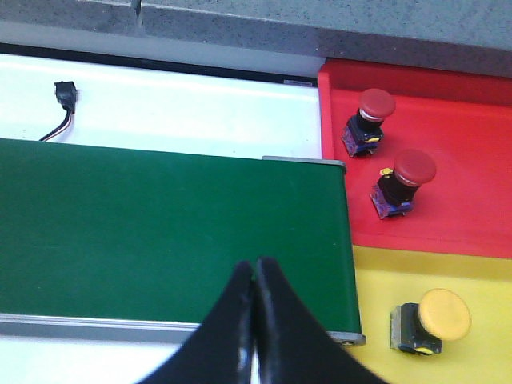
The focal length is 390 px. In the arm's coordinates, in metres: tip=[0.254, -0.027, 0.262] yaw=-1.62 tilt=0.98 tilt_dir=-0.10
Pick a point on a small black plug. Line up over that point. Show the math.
Small black plug: at (65, 88)
Where the gripper would land: below the picture
Offset right in the picture ≈ -0.207 m
Offset up in the picture ≈ 0.313 m
Picture right, in the arm's axes = (cos(yaw), sin(yaw)) = (cos(-1.62), sin(-1.62)) = (-0.049, -0.999)
Picture up, in the arm's axes = (-sin(yaw), cos(yaw)) = (0.999, -0.049)
Move = offset right × picture right + offset up × picture up = -0.207 × (-0.049, -0.999) + 0.313 × (0.999, -0.049) = (0.323, 0.191) m
New position = tip + move = (0.254, -0.027) + (0.323, 0.191) = (0.577, 0.164) m
Length of the move = √(0.323² + 0.191²) = 0.375 m
Already lined up (within 0.02 m)? 0.375 ≥ 0.02, so no
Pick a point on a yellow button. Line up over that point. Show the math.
Yellow button: at (445, 316)
Where the gripper would land: below the picture
Offset right in the picture ≈ 0.144 m
Offset up in the picture ≈ 0.046 m
Picture right, in the arm's axes = (cos(yaw), sin(yaw)) = (cos(-1.62), sin(-1.62)) = (-0.049, -0.999)
Picture up, in the arm's axes = (-sin(yaw), cos(yaw)) = (0.999, -0.049)
Move = offset right × picture right + offset up × picture up = 0.144 × (-0.049, -0.999) + 0.046 × (0.999, -0.049) = (0.039, -0.146) m
New position = tip + move = (0.254, -0.027) + (0.039, -0.146) = (0.293, -0.173) m
Length of the move = √(0.039² + (-0.146)²) = 0.151 m
Already lined up (within 0.02 m)? 0.151 ≥ 0.02, so no
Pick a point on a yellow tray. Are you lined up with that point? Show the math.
Yellow tray: at (394, 278)
Where the gripper would land: below the picture
Offset right in the picture ≈ 0.143 m
Offset up in the picture ≈ 0.104 m
Picture right, in the arm's axes = (cos(yaw), sin(yaw)) = (cos(-1.62), sin(-1.62)) = (-0.049, -0.999)
Picture up, in the arm's axes = (-sin(yaw), cos(yaw)) = (0.999, -0.049)
Move = offset right × picture right + offset up × picture up = 0.143 × (-0.049, -0.999) + 0.104 × (0.999, -0.049) = (0.097, -0.148) m
New position = tip + move = (0.254, -0.027) + (0.097, -0.148) = (0.351, -0.175) m
Length of the move = √(0.097² + (-0.148)²) = 0.177 m
Lined up (within 0.02 m)? 0.177 ≥ 0.02, so no
